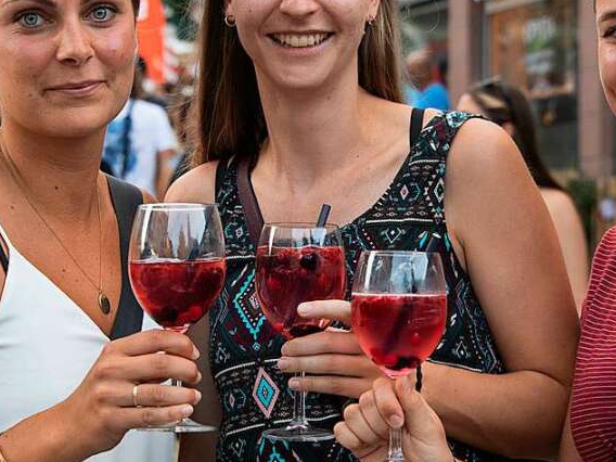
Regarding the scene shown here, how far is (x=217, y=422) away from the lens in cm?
281

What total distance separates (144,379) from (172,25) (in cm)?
4044

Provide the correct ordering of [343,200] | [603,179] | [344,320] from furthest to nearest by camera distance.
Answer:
[603,179] > [343,200] > [344,320]

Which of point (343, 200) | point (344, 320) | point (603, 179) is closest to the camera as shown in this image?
point (344, 320)

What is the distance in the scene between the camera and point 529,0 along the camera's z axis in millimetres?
14953

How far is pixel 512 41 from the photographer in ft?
51.6

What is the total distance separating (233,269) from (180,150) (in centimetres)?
714

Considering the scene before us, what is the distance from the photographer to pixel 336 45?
276 centimetres

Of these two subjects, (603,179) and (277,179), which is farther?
(603,179)

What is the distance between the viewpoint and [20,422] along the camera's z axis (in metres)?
2.33

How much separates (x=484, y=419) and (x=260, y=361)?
46 cm

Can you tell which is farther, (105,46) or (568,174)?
(568,174)

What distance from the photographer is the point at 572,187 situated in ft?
37.8

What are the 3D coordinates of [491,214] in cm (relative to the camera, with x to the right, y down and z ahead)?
(36, -3, 263)

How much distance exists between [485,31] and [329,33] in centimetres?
1436

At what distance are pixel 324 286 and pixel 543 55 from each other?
12717 mm

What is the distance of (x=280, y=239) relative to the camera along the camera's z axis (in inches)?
94.5

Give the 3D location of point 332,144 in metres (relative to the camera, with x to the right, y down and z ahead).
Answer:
(0.05, -0.18, 2.86)

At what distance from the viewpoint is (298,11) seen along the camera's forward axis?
2.68 metres

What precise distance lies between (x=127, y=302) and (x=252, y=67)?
789 millimetres

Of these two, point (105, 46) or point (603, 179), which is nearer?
point (105, 46)

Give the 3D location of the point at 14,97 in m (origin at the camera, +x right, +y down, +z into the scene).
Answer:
(-0.56, -0.26, 2.57)

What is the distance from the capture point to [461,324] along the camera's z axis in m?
2.62
